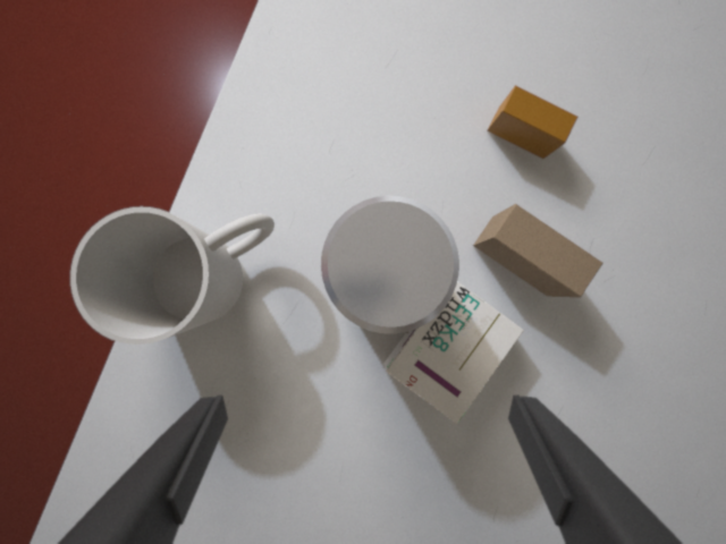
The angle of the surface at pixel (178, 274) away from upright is 90°.
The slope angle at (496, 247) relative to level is 89°.
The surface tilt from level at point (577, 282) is 0°.
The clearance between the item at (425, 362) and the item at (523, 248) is 4 cm.
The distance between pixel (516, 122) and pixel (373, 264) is 18 cm.
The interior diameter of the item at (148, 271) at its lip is 8 cm.
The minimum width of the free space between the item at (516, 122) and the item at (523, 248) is 6 cm.
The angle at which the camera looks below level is 87°.
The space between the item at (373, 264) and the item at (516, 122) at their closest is 11 cm.
